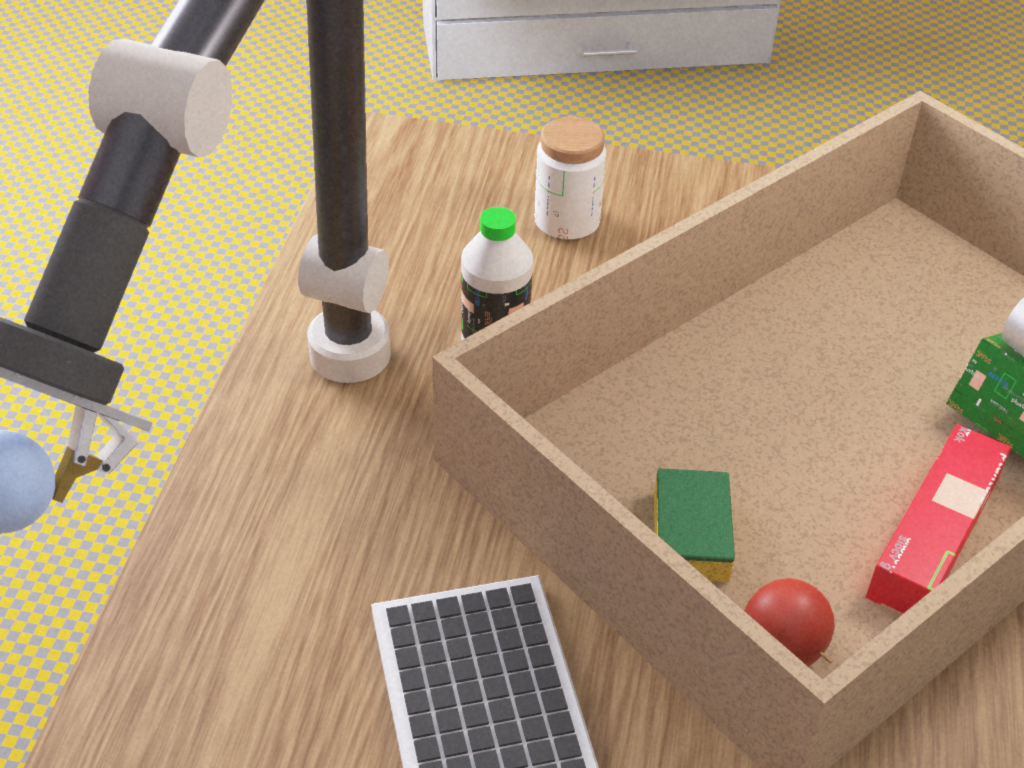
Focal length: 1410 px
How far is the box at (938, 520) from the jar at (570, 178)? (Unit: inches)
~18.6 inches
The sponge at (696, 519) — depth? (Unit: inches)
~43.2 inches
What depth does the camera see the bottle at (494, 272) at? (Unit: inches)
~46.9 inches
Looking at this photo, what's the depth of the jar at (570, 178)? (Unit: inches)
~52.4 inches
How far back from the lens is the box at (938, 520)? (Unit: inches)
~42.8 inches
